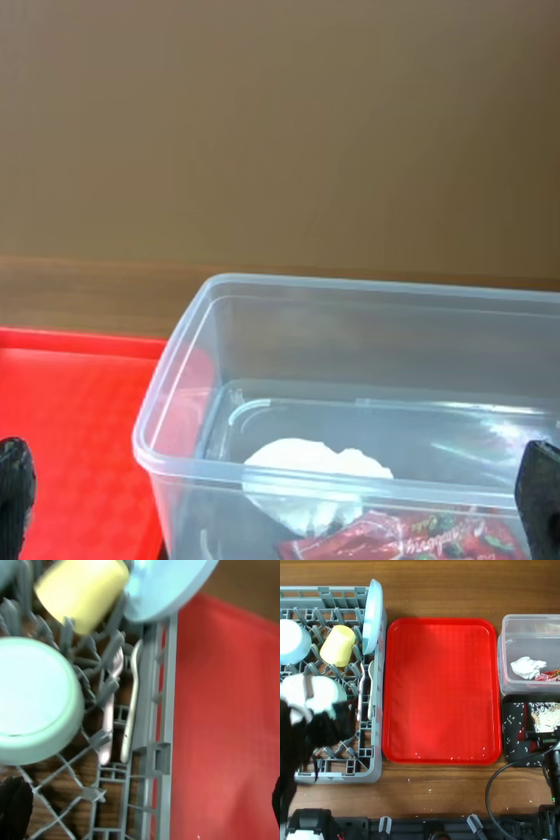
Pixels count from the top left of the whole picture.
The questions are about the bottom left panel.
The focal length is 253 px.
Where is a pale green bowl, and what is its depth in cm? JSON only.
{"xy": [12, 700], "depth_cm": 20.0}
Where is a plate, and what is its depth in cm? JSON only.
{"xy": [168, 588], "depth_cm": 27.6}
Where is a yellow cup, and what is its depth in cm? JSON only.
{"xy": [82, 591], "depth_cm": 25.6}
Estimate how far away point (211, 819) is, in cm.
34.0
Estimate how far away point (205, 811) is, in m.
0.340
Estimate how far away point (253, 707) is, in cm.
42.9
